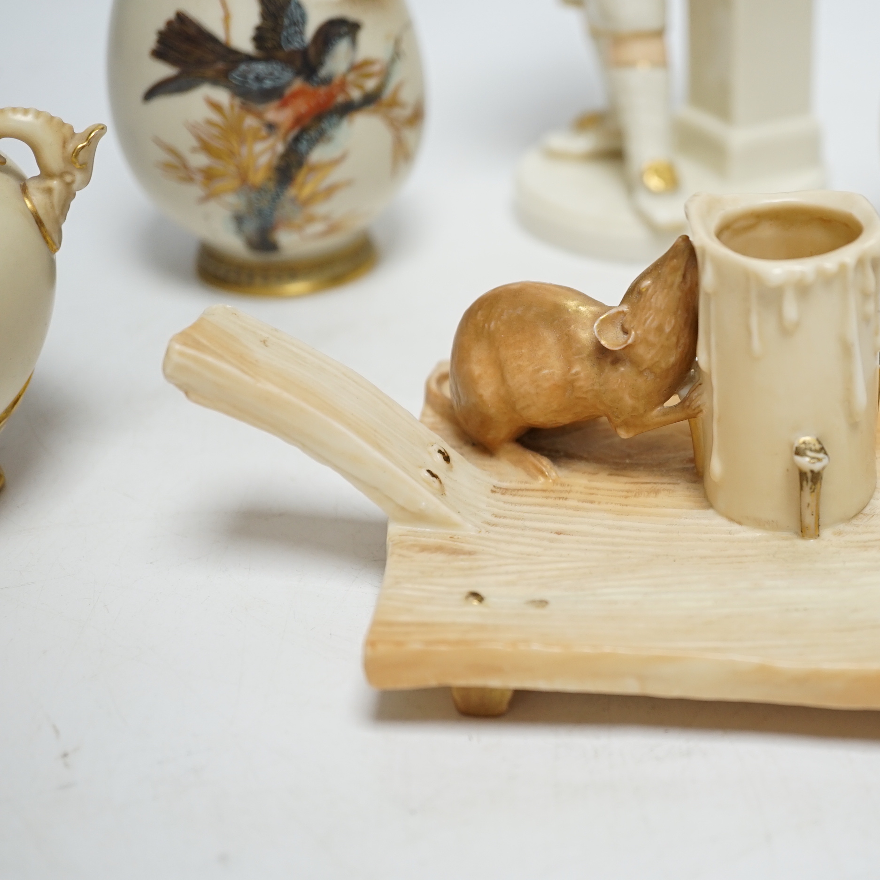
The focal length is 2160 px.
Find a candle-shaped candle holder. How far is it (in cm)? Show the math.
Position in the image: (788, 351)
Opposite edges: (788, 196), (788, 530)
Size in the image = 530 - 196 = 334 px
Real size ≈ 6.4 cm
Depth = focal length · real size / size in the image = 2160 · 6.4 / 334 = 41.4 cm
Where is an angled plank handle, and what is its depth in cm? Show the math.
Position in the image: (317, 412)
Opposite edges: (182, 330), (467, 523)
Size in the image = √((467 - 182)² + (523 - 330)²) = 344 px
Real size ≈ 6.6 cm
Depth = focal length · real size / size in the image = 2160 · 6.6 / 344 = 41.4 cm
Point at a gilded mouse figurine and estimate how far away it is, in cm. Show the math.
Position in the image: (576, 359)
Opposite edges: (451, 396), (694, 322)
Size in the image = √((694 - 451)² + (396 - 322)²) = 254 px
Real size ≈ 5.0 cm
Depth = focal length · real size / size in the image = 2160 · 5.0 / 254 = 42.5 cm
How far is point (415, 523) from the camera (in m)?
0.422
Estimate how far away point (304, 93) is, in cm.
51.8
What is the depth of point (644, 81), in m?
0.592
